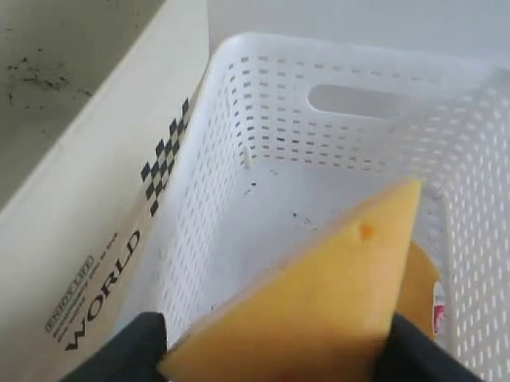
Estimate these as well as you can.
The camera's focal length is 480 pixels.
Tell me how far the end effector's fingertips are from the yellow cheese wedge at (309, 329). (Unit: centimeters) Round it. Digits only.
2
